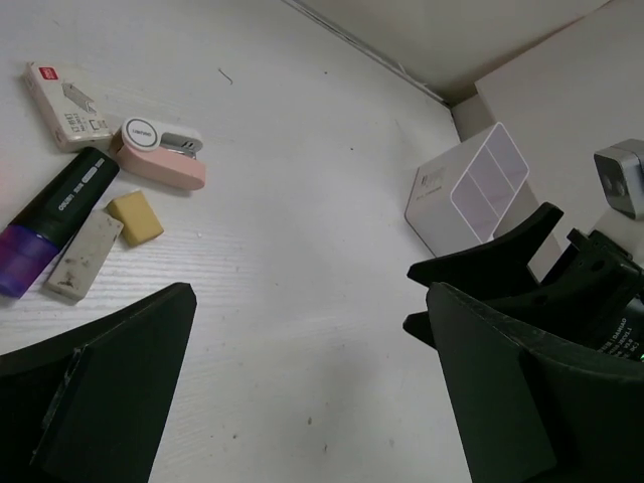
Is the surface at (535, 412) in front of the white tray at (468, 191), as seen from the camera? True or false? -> true
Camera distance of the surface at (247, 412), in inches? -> 11.1 inches
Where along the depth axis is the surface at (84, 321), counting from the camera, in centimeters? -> 22.7 centimeters
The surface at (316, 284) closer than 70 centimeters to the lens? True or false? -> true
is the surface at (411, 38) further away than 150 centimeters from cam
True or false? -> false
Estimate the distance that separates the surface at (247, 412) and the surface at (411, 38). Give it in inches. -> 25.8 inches
